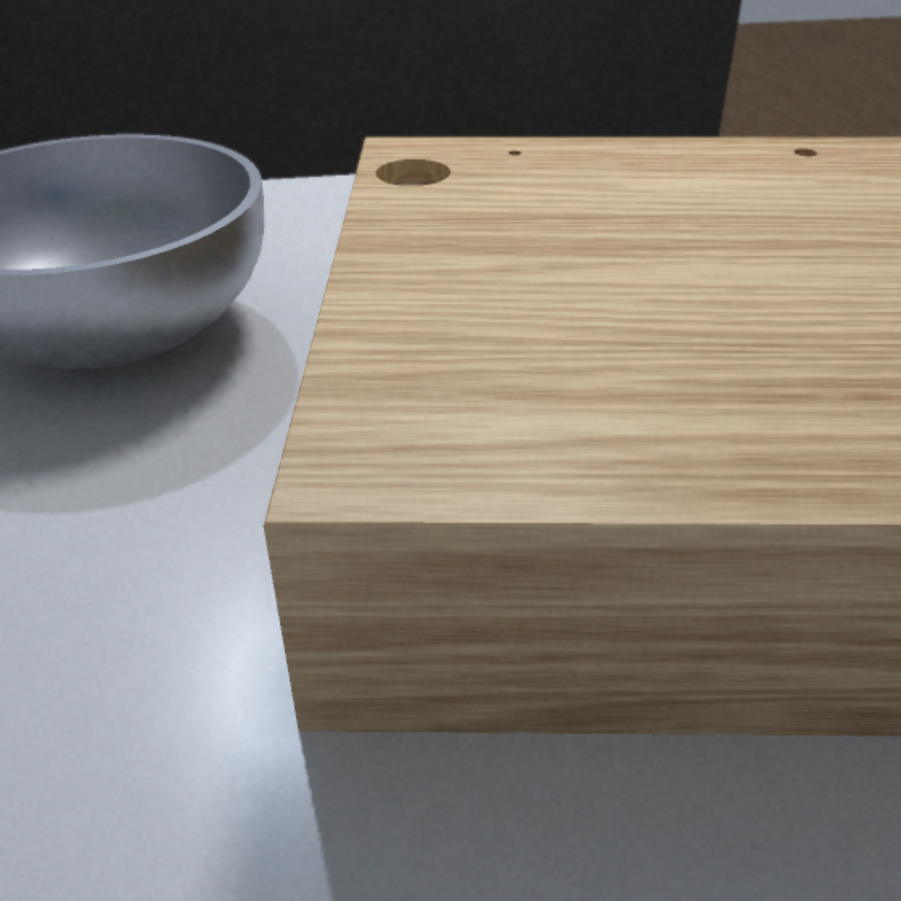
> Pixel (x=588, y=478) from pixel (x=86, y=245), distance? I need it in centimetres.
26.3 centimetres
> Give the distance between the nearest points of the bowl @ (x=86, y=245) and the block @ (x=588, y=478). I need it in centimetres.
3.2 centimetres
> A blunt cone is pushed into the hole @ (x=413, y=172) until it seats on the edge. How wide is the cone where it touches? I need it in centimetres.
2.4 centimetres
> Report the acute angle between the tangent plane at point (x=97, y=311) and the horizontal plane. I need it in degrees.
82 degrees
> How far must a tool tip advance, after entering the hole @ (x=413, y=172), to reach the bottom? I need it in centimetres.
0.8 centimetres
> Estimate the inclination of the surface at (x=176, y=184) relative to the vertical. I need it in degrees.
12 degrees
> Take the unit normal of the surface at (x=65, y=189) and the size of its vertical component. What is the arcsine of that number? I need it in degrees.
12 degrees
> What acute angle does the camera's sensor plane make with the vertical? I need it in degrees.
37 degrees
